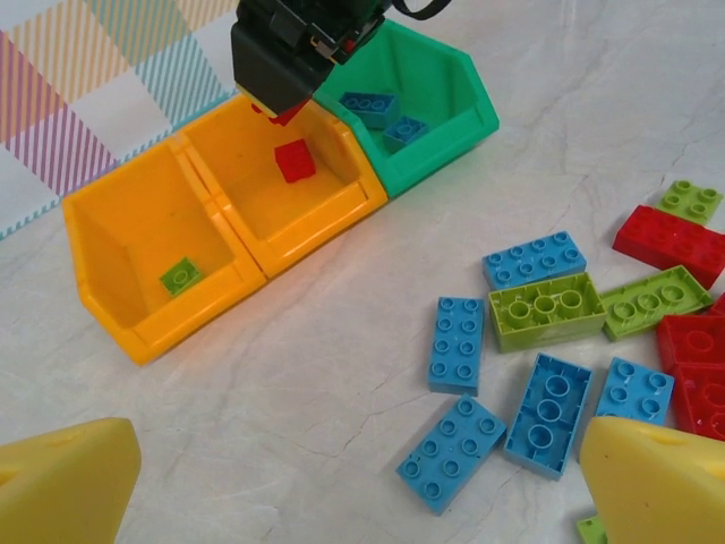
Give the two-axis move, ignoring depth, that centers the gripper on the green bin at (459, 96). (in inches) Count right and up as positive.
(+3.7, +1.6)
